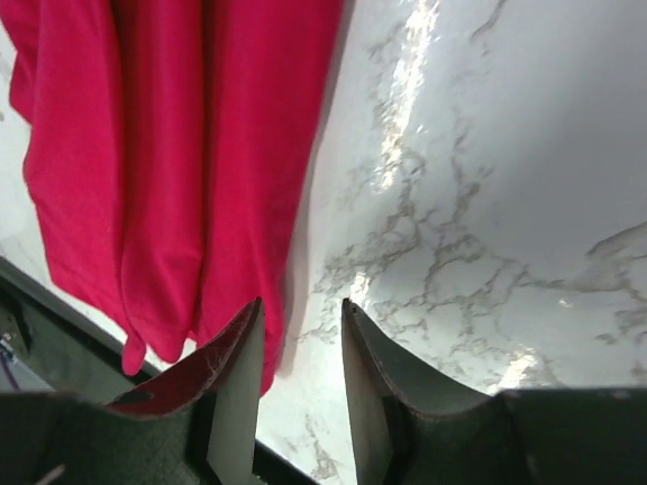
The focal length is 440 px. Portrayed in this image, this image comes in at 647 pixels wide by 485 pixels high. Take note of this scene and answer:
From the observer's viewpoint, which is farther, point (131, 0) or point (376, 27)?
point (131, 0)

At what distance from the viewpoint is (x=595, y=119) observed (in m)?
0.100

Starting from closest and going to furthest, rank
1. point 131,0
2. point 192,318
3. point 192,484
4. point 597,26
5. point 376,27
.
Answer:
point 192,484, point 597,26, point 376,27, point 131,0, point 192,318

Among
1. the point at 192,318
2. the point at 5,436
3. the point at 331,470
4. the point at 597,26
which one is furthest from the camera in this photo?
the point at 331,470

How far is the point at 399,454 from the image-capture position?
0.210 feet

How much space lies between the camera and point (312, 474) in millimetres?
241

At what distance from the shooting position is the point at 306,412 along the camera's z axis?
0.706 ft

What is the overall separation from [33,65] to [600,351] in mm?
240

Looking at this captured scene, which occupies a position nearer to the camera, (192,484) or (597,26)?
(192,484)

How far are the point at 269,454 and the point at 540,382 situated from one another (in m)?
0.176

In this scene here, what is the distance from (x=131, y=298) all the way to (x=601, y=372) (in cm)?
18.6

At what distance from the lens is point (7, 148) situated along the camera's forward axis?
258 mm

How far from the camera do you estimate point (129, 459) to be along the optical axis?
47 millimetres

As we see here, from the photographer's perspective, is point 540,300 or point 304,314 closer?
point 540,300

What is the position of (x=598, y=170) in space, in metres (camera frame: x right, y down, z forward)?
(0.064, -0.017, 0.104)

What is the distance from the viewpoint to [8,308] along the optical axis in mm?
372

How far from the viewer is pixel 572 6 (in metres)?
0.093

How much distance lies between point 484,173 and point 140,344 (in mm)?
201

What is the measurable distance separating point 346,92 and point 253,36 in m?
0.031

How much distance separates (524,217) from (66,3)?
167 millimetres

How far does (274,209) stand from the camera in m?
0.151

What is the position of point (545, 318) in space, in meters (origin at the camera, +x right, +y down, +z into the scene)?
(0.064, 0.022, 0.128)

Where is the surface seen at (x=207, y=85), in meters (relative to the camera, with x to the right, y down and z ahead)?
(-0.039, -0.052, 0.146)
